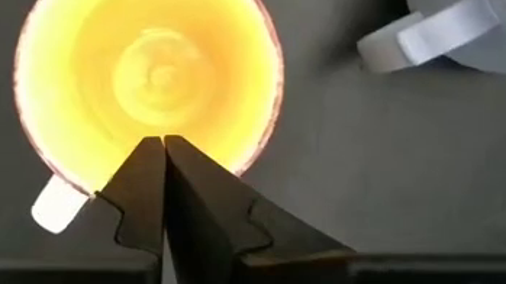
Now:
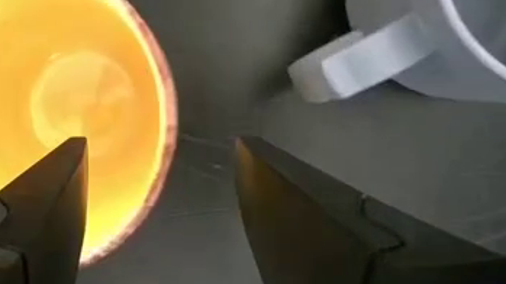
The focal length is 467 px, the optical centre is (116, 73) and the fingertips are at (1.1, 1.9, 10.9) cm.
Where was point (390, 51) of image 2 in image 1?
[459, 25]
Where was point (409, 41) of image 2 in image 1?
[475, 16]
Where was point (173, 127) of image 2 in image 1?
[279, 98]
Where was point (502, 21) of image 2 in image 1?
out of view
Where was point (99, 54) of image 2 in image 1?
[184, 29]
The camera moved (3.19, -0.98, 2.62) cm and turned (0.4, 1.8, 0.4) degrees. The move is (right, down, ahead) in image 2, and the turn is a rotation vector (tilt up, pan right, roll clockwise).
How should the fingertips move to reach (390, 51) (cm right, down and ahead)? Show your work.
In image 1: (459, 25)
Lens distortion: small
Corrected for the turn = (459, 25) rotated by (-0.4, -1.8, -0.4) degrees = (436, 27)
Shift in x = 436 − 390 = 46 px
Pixels from centre = 436 − 116 = 320 px
Depth = (focal length × move right − pixels from centre × move ahead) ÷ shift = (467 × 3.19 − 320 × 2.62) ÷ 46 = (1489.73 − 838.4) ÷ 46 = 651.33 ÷ 46 = 14.2 cm
Right of the camera = (x − centre x) × depth ÷ focal length = (390 − 116) × 14.2 ÷ 467 = 8.3 cm
Down from the camera = (y − centre y) × depth ÷ focal length = (51 − 73) × 14.2 ÷ 467 = -0.7 cm
Offset = (right, down, depth) − fingertips = (8.3, -0.7, 14.2) − (1.1, 1.9, 10.9) = (7.2, -2.6, 3.3) cm
Would the fingertips close on that exact spot? no
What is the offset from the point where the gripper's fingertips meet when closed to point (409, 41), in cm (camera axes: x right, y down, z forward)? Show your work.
In image 1: (475, 16)
Lens distortion: small
Corrected for the turn = (475, 16) rotated by (-0.4, -1.8, -0.4) degrees = (452, 18)
Shift in x = 452 − 409 = 43 px
Pixels from centre = 452 − 116 = 336 px
Depth = (focal length × move right − pixels from centre × move ahead) ÷ shift = (467 × 3.19 − 336 × 2.62) ÷ 43 = (1489.73 − 880.32) ÷ 43 = 609.41 ÷ 43 = 14.2 cm
Right of the camera = (x − centre x) × depth ÷ focal length = (409 − 116) × 14.2 ÷ 467 = 8.9 cm
Down from the camera = (y − centre y) × depth ÷ focal length = (41 − 73) × 14.2 ÷ 467 = -1.0 cm
Offset = (right, down, depth) − fingertips = (8.9, -1.0, 14.2) − (1.1, 1.9, 10.9) = (7.8, -2.9, 3.3) cm
Would the fingertips close on that exact spot? no
